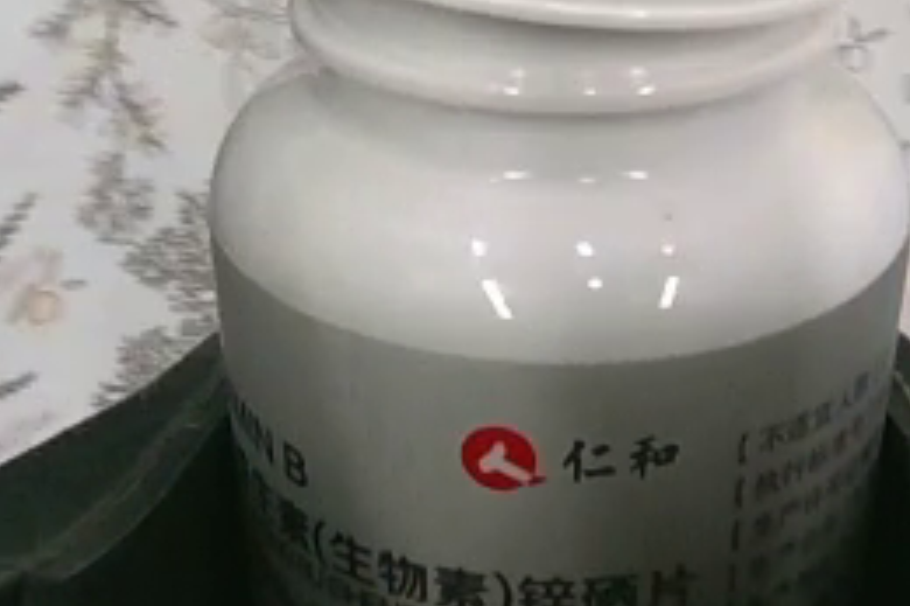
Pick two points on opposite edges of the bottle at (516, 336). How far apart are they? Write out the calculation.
Real span ≈ 4.5 cm
Opposite edges: (222, 336), (894, 336)
Span in pixels = 894 − 222 = 672 px
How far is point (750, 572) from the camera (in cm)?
8.9
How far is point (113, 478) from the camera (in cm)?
9.1
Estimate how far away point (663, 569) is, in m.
0.086
